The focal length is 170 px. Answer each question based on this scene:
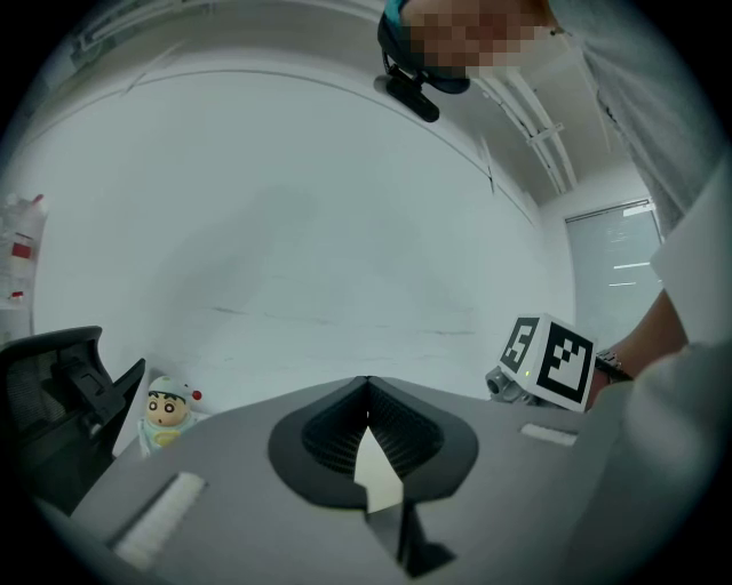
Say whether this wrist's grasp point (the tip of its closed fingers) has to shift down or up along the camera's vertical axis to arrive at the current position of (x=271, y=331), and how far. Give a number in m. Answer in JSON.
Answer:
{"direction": "down", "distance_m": 0.055}

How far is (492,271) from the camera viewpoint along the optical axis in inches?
35.10

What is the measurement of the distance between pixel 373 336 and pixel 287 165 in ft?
2.016

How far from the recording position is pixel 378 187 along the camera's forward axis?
0.573 meters

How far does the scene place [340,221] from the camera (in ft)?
1.683

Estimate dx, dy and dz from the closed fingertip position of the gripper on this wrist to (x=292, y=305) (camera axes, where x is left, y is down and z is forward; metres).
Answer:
(0.207, -0.014, 0.338)

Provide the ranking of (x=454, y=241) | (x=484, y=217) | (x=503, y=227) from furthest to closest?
(x=503, y=227), (x=484, y=217), (x=454, y=241)

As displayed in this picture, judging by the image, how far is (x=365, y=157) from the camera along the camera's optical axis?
55.5 centimetres

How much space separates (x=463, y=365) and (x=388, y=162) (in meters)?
0.975

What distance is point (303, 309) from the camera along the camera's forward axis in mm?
460

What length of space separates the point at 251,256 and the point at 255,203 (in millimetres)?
154

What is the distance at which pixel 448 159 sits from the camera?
0.771m

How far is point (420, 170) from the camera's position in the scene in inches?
26.34

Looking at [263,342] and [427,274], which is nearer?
[263,342]

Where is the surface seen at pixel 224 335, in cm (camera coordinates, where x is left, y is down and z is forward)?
(36.5, 11.5, 36.8)

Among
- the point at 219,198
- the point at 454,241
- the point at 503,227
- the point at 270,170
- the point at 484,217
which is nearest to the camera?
the point at 219,198

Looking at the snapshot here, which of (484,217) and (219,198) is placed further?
(484,217)

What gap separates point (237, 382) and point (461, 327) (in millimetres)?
883

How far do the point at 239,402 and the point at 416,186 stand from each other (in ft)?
3.258

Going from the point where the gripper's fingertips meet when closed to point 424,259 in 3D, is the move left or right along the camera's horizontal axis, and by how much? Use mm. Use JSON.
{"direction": "right", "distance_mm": 227}

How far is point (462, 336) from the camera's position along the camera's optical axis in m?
0.740

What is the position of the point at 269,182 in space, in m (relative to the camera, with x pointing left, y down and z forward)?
(0.283, -0.324, 0.421)

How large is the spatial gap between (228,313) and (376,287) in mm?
439

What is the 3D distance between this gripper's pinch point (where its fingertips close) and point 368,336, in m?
0.438

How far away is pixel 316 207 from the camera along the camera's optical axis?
1.578 feet

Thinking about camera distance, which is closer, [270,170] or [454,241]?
[270,170]

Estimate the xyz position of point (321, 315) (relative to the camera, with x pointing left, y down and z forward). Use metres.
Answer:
(0.124, 0.070, 0.481)
